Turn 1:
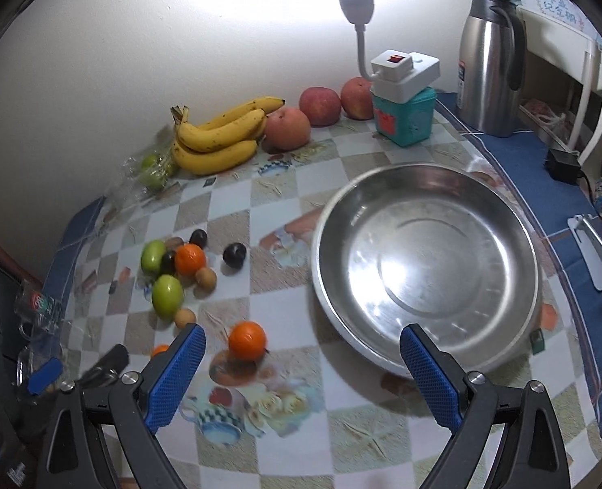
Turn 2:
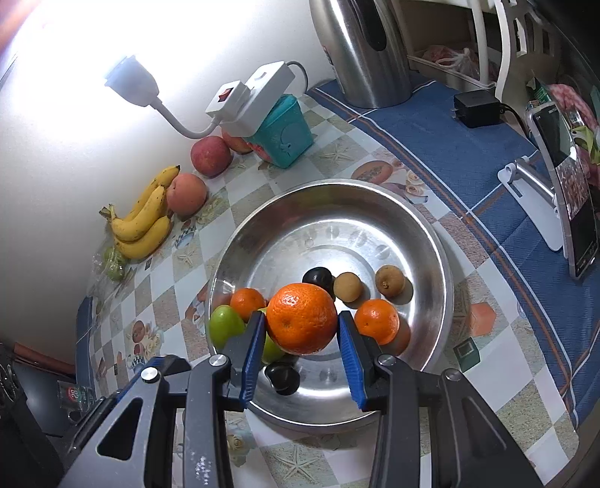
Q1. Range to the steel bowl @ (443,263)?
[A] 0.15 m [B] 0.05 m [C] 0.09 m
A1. [A] 0.15 m

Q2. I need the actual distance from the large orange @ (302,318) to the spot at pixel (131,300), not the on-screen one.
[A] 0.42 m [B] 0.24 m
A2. [A] 0.42 m

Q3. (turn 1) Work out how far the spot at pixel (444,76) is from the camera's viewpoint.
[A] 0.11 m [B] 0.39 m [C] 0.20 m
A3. [B] 0.39 m

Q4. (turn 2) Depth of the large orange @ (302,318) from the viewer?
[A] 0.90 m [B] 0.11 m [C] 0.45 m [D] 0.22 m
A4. [B] 0.11 m

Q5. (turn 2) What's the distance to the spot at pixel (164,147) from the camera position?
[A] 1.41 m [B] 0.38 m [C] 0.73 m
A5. [B] 0.38 m

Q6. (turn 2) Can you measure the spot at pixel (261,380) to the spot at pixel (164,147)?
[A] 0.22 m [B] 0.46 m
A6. [B] 0.46 m

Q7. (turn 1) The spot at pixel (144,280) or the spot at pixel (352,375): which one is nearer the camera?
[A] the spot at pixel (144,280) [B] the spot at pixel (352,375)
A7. [B] the spot at pixel (352,375)

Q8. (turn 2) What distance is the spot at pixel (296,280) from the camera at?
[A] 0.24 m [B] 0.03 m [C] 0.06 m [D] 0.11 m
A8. [A] 0.24 m

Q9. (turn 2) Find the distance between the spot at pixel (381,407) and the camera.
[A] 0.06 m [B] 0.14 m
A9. [A] 0.06 m

